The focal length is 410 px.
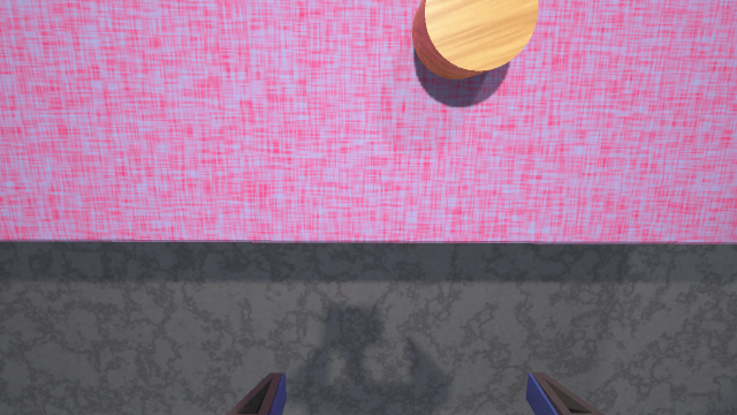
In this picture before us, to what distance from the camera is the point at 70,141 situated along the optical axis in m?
0.209

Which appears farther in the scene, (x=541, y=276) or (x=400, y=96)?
(x=541, y=276)

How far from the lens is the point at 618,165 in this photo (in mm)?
218

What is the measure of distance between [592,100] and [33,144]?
287mm

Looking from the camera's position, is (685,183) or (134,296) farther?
(134,296)

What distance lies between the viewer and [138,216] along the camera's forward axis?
0.715ft

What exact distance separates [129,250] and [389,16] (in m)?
0.876

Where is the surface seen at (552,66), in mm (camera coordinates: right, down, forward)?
(93, -71, 206)

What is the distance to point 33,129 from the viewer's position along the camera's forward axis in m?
0.207

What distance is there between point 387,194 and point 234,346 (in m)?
0.844

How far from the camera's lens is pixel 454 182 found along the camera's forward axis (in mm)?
218

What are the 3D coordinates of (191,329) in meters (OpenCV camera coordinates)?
(-0.398, 0.273, 0.919)

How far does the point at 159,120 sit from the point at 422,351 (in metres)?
0.858

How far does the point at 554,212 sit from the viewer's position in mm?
223

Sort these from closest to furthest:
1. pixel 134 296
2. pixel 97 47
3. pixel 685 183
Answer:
pixel 97 47
pixel 685 183
pixel 134 296

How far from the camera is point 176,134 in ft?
0.686

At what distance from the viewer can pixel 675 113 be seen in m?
0.212
